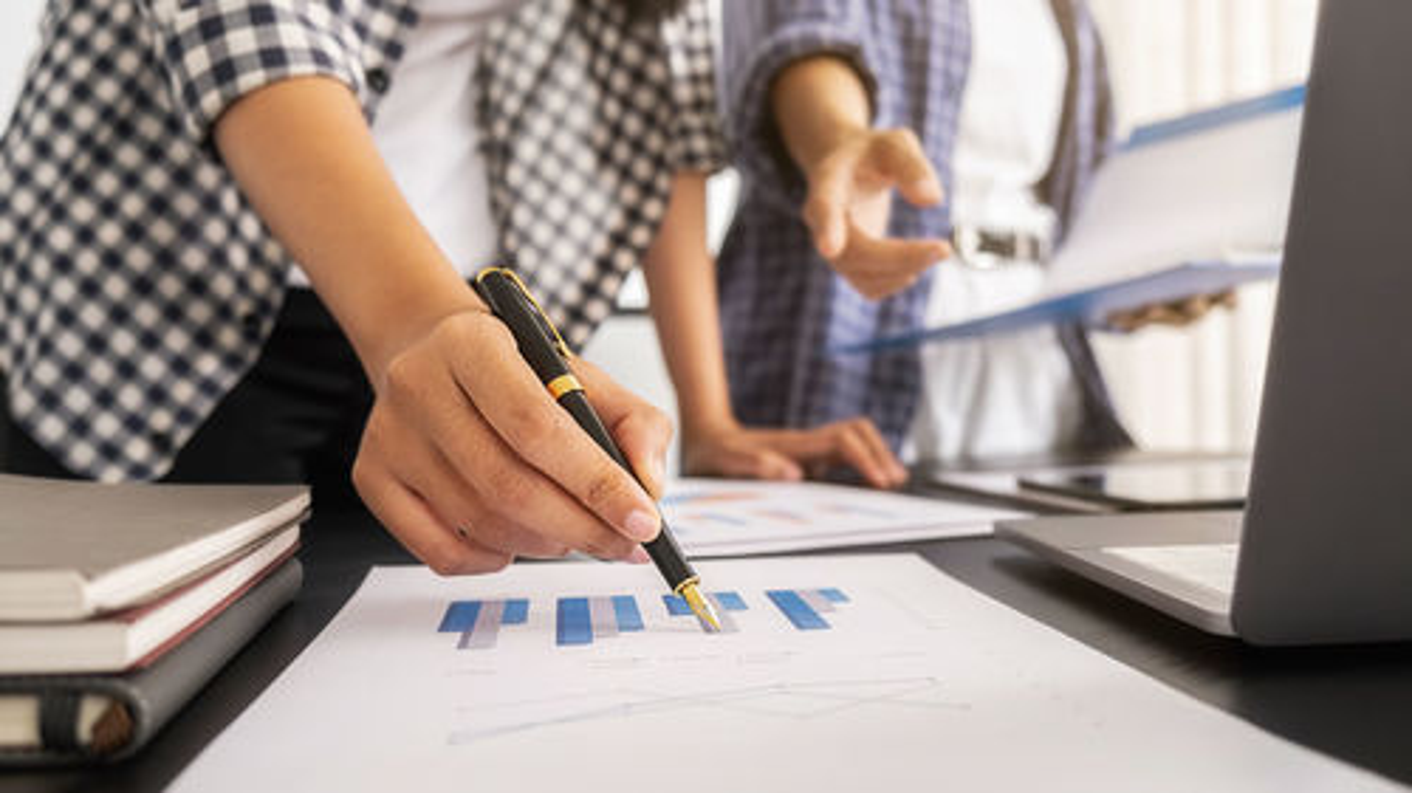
Q: what depth is the blue clipboard at <1122, 289> at
I need it in metres.
A: 0.674 m
Q: Give the depth of the pen at <583, 413> relative to the camera. I need it in metres.
A: 0.445 m
Q: Work out how far the point at <439, 450> is from the camera's viewpoint. I need it in metres.
A: 0.452 m
Q: From this vantage point, how far off is the point at <1356, 179>, in metres?
A: 0.332 m
Q: Which one is more distant from the lens: the point at <176, 325> or the point at <360, 210>?
A: The point at <176, 325>
